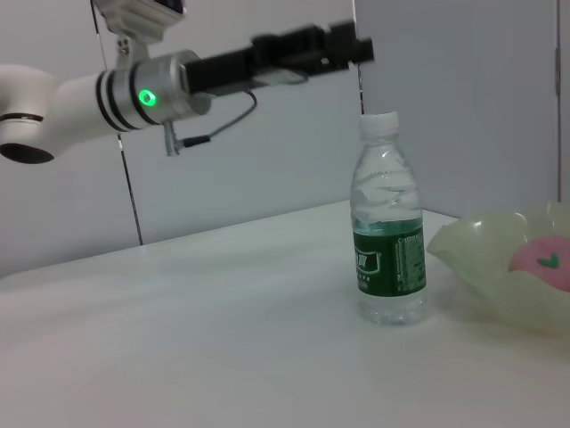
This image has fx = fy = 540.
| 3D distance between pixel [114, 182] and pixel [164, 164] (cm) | 7.6 |
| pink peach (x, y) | [543, 259] |
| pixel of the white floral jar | no white floral jar in this image |
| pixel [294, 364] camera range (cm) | 41.6 |
